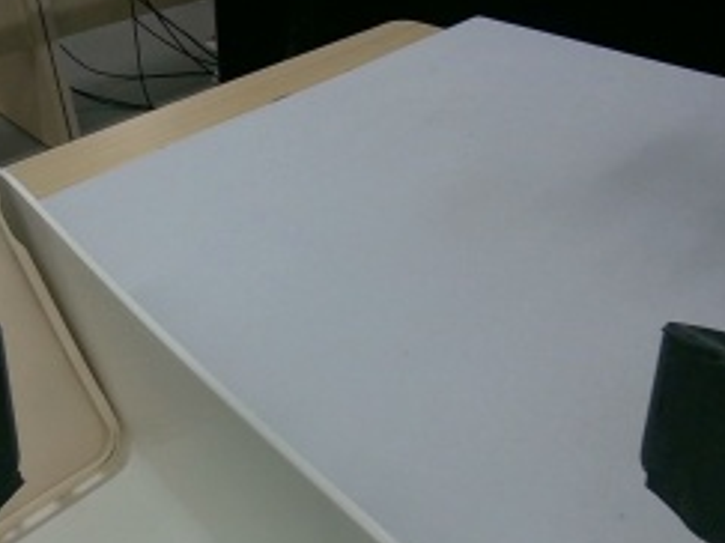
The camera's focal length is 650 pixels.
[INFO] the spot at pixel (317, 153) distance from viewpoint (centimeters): 46.0
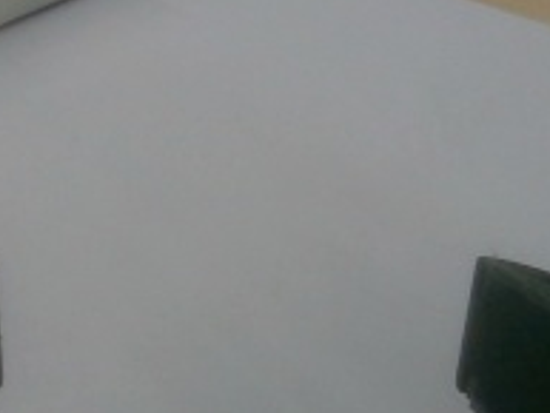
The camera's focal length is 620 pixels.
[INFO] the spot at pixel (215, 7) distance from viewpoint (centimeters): 39.2
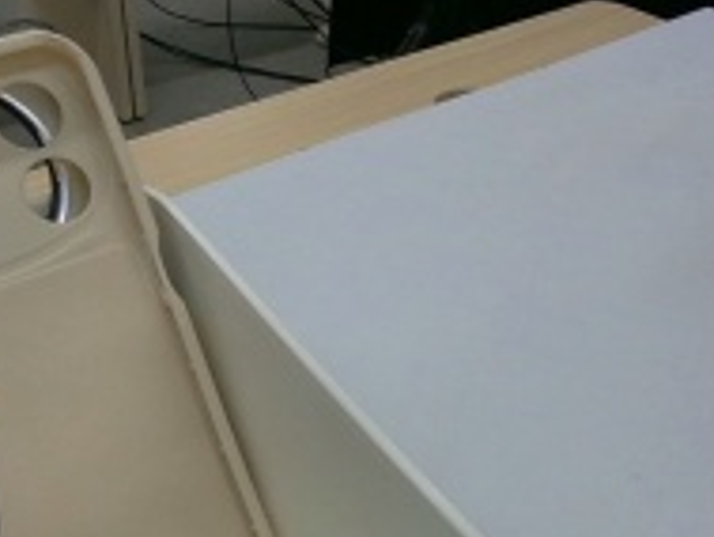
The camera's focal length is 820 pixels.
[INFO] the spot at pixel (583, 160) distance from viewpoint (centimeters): 46.9
